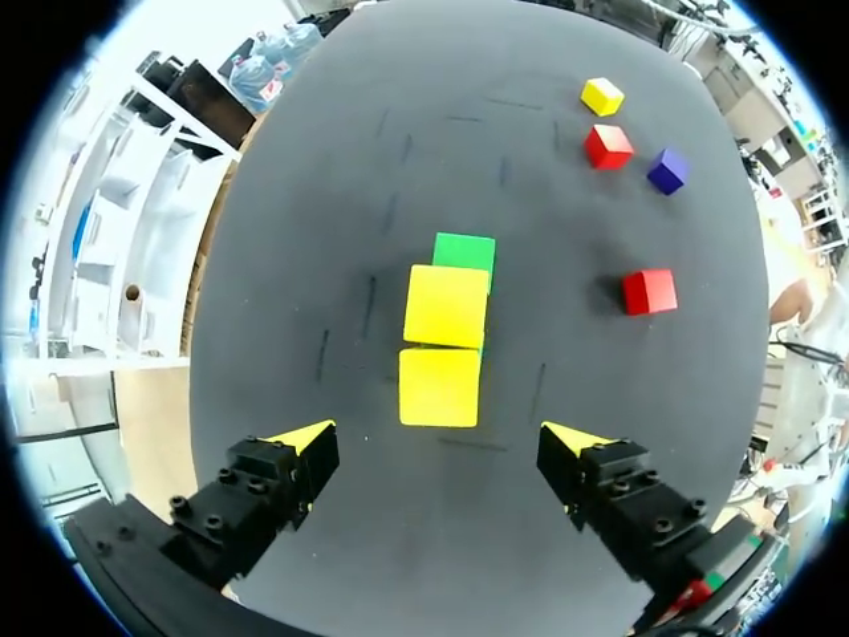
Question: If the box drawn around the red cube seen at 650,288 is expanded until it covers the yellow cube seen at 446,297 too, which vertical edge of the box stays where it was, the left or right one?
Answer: Right.

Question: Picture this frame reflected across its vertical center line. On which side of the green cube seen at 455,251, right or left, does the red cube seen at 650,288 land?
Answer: Left.

